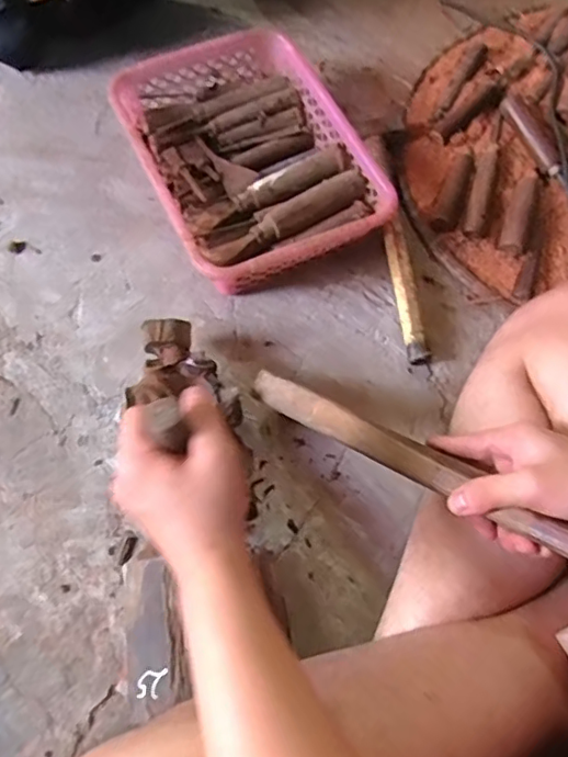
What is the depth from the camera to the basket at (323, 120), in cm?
69.4
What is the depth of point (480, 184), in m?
0.708
